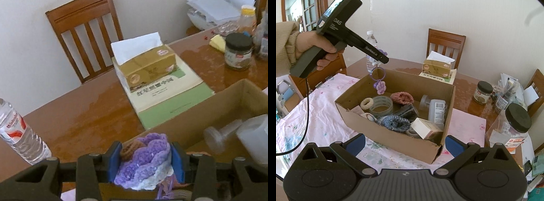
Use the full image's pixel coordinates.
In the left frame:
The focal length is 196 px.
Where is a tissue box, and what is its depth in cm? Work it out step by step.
Position in the image: (149, 67)
Endpoints: (124, 77), (175, 54)
Apparent size = sqrt((175 - 124)**2 + (77 - 54)**2) = 56 px
Actual size ~ 13.1 cm
Depth = focal length * actual size / apparent size = 196 * 13.1 / 56 = 45.9 cm
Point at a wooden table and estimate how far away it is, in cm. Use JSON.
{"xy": [86, 117], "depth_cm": 47.1}
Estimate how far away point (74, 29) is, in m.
1.019
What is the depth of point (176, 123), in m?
0.286
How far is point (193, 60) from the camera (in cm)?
53.4
